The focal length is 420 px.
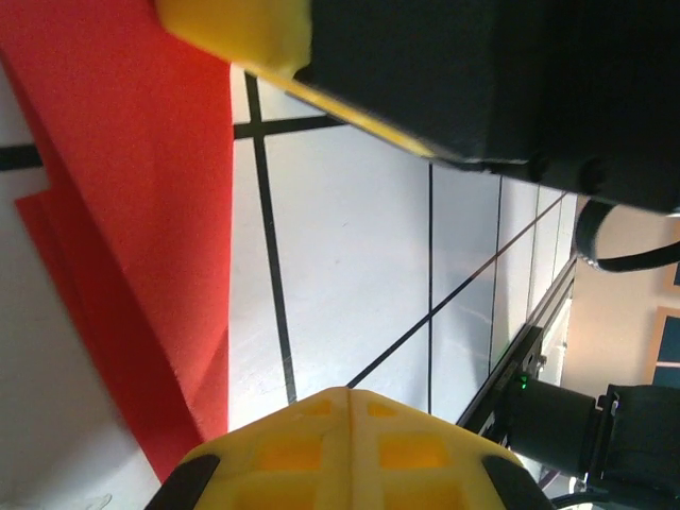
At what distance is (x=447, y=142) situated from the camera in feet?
0.24

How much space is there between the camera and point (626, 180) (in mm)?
65

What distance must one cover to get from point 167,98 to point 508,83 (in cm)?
6.8

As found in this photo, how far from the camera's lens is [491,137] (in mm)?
77

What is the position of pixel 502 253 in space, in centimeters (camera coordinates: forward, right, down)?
(29.9, 11.7, -0.3)

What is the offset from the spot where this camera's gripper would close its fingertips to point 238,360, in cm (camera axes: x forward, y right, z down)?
(2.4, -2.9, -0.5)

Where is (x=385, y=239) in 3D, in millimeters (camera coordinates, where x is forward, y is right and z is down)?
(170, 19, -7)

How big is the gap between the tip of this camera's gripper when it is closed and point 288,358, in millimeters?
44

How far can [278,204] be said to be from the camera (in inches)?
4.75

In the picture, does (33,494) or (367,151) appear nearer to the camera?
(33,494)

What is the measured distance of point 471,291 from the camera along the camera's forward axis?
0.26 metres

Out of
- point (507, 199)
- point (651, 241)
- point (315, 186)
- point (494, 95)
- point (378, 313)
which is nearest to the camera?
point (494, 95)

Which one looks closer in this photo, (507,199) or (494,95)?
(494,95)

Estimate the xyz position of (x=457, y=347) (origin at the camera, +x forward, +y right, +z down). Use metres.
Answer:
(0.256, 0.073, 0.055)

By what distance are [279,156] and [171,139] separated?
34 mm

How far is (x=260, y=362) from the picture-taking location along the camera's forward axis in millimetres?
125

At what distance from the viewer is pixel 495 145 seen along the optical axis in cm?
7.9

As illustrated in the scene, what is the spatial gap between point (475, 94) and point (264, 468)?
0.07 meters

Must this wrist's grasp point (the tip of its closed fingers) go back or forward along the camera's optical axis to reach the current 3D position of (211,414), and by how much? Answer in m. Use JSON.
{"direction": "forward", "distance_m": 0.018}

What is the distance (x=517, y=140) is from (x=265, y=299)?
0.08m

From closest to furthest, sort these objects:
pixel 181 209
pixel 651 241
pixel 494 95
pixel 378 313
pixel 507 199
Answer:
pixel 494 95
pixel 181 209
pixel 378 313
pixel 507 199
pixel 651 241

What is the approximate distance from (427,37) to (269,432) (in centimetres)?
7.1

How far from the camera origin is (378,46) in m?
0.07

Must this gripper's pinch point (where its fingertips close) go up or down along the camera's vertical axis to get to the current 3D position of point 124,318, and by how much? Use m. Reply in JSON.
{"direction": "up", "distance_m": 0.021}

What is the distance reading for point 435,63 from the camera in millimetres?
69

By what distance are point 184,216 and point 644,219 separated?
0.59 meters

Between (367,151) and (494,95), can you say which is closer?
(494,95)
